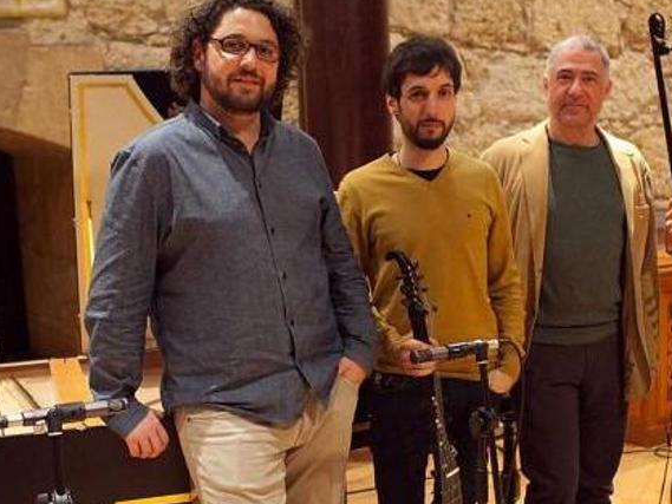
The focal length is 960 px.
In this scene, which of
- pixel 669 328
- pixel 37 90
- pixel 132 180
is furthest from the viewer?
pixel 669 328

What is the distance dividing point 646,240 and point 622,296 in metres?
0.20

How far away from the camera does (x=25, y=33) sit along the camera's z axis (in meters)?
3.29

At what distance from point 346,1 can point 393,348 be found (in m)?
1.55

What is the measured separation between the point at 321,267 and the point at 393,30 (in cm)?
239

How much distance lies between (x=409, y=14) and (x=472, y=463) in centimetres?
241

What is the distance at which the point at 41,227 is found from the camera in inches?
146

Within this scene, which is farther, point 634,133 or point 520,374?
point 634,133

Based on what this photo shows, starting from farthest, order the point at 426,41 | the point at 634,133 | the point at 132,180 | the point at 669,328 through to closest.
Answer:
the point at 634,133, the point at 669,328, the point at 426,41, the point at 132,180

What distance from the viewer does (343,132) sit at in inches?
128

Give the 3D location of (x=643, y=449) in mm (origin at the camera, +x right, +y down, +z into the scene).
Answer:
(1276, 820, 3934)

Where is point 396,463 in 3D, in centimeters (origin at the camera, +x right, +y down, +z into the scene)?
(14, 48, 218)

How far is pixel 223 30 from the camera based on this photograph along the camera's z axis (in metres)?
1.79

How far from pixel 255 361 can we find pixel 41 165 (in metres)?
2.19

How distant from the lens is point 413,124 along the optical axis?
215 cm

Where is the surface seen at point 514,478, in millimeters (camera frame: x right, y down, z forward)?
(404, 513, 2157)

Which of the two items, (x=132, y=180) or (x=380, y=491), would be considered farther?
(x=380, y=491)

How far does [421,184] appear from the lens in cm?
217

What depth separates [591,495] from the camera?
246cm

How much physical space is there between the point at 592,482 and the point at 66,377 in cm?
146

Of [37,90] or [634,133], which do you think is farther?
[634,133]

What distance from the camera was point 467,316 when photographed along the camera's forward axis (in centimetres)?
218

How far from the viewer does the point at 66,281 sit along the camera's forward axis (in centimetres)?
363
